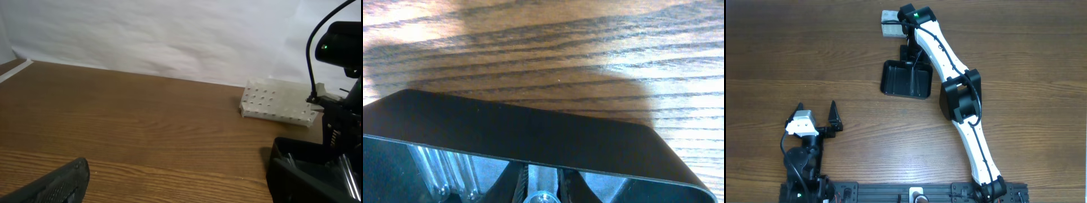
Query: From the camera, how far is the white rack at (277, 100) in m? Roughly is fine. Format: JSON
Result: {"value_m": 0.45}
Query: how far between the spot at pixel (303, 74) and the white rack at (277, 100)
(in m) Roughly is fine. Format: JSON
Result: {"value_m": 0.25}
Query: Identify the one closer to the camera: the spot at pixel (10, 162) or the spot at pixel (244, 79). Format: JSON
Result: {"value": "spot at pixel (10, 162)"}
